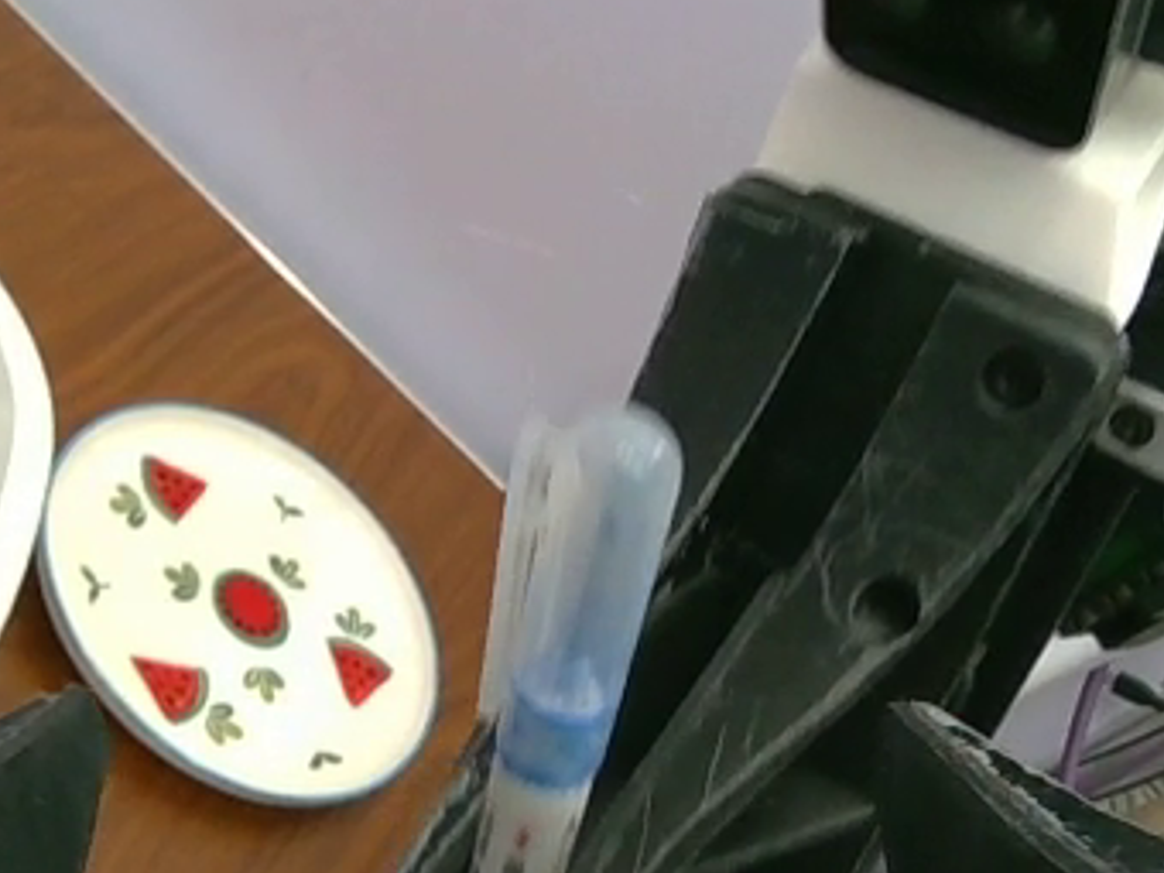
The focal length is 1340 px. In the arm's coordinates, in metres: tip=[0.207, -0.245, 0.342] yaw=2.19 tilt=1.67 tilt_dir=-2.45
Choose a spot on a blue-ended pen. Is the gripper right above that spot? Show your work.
Blue-ended pen: at (590, 484)
Where the gripper would land: (482, 724)
Error right in the image: about -0.017 m, after correcting for the viewing angle (in raw pixels, the point is right of the landing spot)
Error up in the image: about -0.005 m, after correcting for the viewing angle (in raw pixels, the point is above the landing spot)
Image right, in the arm's axes = (cos(yaw), sin(yaw)) = (cos(2.19), sin(2.19)) = (-0.580, 0.814)
Image up, in the arm's axes = (-sin(yaw), cos(yaw)) = (-0.814, -0.580)
Move = error right * image right + error up * image up = -0.017 * (-0.580, 0.814) + (-0.005) * (-0.814, -0.580) = (0.014, -0.011) m
New position = tip + move = (0.207, -0.245) + (0.014, -0.011) = (0.221, -0.256) m
Distance to move = sqrt(0.014^2 + (-0.011)^2) = 0.018 m
Lined up (within 0.02 m)? 0.018 < 0.02, so yes
